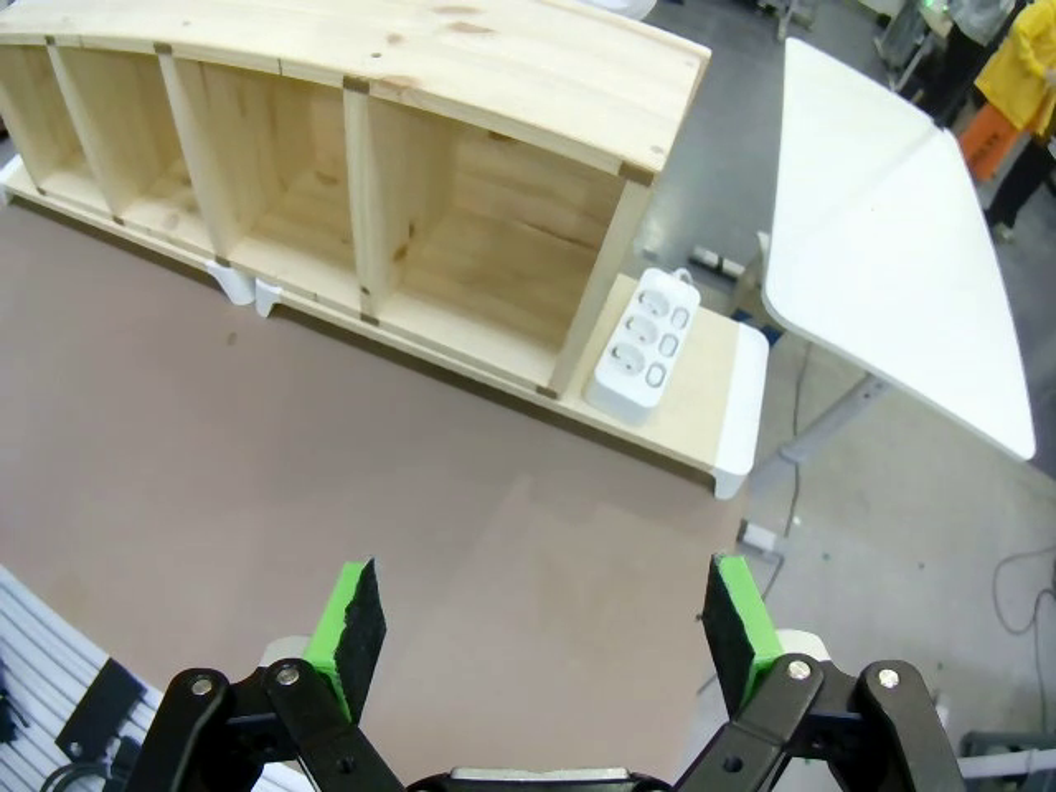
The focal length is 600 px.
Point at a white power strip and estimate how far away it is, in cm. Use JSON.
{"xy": [636, 367], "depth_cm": 56.9}
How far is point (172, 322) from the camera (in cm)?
60.1
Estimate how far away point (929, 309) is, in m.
0.873
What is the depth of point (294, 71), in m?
0.345
